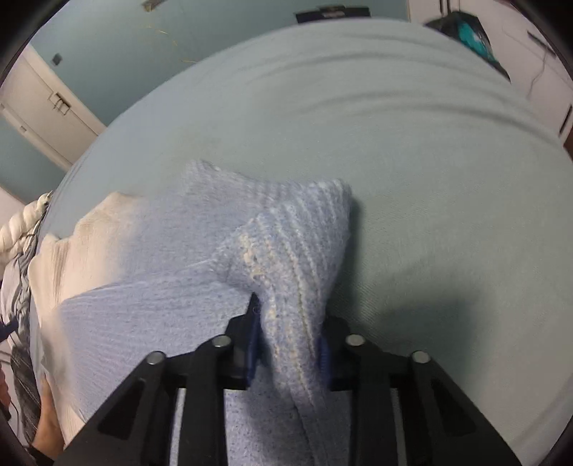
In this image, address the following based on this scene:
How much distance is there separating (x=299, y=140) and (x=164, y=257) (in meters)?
0.202

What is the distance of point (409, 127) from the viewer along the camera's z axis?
7.98 inches

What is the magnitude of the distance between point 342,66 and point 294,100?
0.146 metres

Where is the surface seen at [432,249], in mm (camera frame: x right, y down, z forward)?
(119, 5, 149)

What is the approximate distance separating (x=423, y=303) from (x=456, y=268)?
0.136 ft

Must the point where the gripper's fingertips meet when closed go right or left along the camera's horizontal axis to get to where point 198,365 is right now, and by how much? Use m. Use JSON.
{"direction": "left", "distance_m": 0.033}

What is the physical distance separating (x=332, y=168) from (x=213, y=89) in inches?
15.93

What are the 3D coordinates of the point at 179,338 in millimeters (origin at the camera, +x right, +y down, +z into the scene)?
(-96, 86, 168)

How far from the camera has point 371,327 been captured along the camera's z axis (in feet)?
0.477

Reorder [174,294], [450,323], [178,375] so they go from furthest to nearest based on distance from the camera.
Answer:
1. [174,294]
2. [450,323]
3. [178,375]

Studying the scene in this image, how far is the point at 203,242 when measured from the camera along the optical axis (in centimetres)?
20.2

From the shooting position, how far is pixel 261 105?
0.302 meters

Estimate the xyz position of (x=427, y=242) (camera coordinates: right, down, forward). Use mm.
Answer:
(116, -1, 153)

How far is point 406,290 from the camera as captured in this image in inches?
5.82

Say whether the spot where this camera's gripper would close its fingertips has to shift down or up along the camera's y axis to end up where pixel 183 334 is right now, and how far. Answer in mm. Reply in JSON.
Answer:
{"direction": "down", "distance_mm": 45}

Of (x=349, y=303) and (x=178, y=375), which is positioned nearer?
(x=178, y=375)

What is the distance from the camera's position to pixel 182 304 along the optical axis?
182mm

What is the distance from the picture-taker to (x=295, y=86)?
30.4cm

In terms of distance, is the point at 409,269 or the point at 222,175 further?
the point at 222,175

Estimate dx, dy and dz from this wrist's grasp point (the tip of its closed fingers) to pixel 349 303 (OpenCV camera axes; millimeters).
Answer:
(47, 9, 28)

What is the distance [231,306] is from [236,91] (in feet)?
1.332

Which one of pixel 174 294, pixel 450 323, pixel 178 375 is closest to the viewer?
pixel 178 375

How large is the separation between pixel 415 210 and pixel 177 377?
0.647ft

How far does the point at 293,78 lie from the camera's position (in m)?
0.318

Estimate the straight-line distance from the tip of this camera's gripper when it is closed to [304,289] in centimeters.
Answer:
2.7

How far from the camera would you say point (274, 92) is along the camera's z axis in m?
0.312
